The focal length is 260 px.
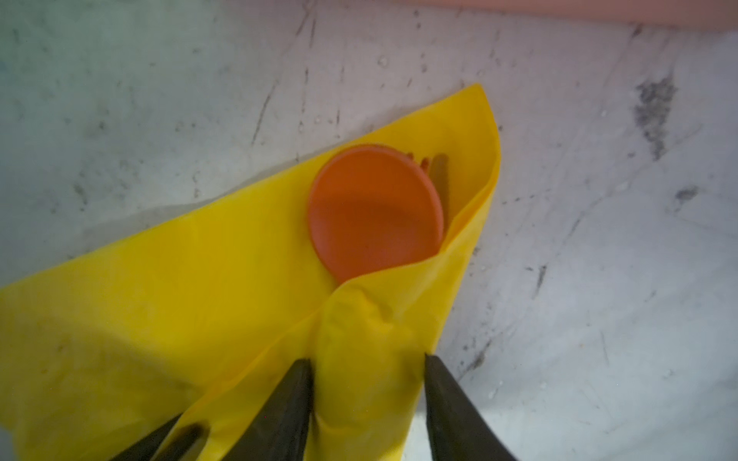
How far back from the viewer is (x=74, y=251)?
9.0 centimetres

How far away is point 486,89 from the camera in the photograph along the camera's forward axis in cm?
9.1

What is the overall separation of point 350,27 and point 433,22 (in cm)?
2.9

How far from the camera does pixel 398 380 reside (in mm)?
86

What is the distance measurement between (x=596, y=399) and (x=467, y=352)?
2.29 inches

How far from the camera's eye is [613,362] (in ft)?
0.341

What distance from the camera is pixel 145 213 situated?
0.296 ft

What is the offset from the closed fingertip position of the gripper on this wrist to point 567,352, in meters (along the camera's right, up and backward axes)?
(0.082, 0.002, -0.008)

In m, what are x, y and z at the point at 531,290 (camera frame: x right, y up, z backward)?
(0.064, -0.024, -0.099)

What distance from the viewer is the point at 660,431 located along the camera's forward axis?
10.8 centimetres

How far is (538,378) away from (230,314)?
12.1 centimetres

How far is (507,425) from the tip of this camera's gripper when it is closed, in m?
0.065

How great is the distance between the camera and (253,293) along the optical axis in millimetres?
92

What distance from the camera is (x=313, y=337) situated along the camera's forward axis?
92mm

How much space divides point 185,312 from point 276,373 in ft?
0.124

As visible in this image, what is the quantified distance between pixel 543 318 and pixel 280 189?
11.0 cm

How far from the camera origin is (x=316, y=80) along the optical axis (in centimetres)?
8.9

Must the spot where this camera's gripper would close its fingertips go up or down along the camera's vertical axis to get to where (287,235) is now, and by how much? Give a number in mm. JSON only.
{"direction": "up", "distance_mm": 46}

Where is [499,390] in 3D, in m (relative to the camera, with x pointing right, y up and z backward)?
(0.054, -0.062, -0.103)

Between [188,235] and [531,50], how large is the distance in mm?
134

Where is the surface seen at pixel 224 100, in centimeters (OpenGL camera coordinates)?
(-4.8, 3.9, -8.8)

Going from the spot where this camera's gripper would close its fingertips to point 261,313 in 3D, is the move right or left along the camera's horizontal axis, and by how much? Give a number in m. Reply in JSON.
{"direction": "left", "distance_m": 0.036}
